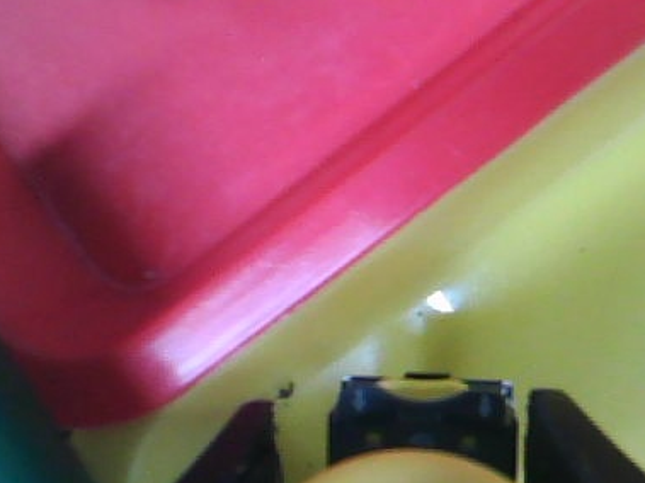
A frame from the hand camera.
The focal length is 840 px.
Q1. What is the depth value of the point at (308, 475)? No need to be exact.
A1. Relative to the camera, the point at (308, 475) sits at a depth of 7 in.

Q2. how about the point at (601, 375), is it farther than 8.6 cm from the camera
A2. Yes.

